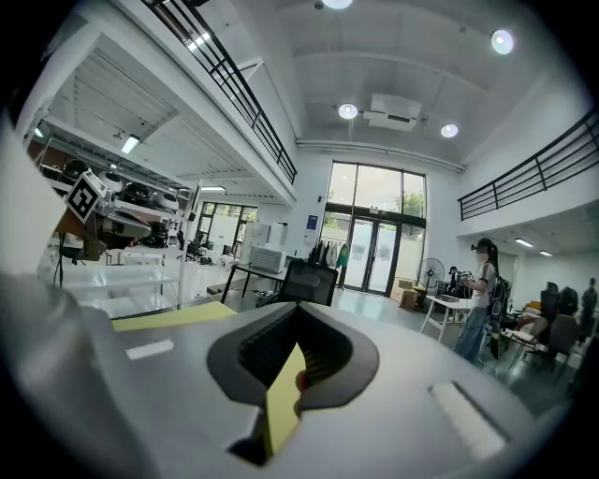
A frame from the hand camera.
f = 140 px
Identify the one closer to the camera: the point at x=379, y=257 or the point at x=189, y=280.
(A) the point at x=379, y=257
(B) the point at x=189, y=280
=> B
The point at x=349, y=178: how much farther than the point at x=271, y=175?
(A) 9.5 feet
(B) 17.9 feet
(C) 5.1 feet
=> C
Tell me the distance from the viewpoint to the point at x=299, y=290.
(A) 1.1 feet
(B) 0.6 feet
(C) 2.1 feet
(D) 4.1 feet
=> D
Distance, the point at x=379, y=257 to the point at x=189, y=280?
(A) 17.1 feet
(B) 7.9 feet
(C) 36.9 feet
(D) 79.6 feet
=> A
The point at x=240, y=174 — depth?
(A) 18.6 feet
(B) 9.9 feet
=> B
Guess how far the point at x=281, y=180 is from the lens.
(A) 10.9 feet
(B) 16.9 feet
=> A
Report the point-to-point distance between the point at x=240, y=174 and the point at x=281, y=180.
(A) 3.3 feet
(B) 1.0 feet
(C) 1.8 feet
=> A
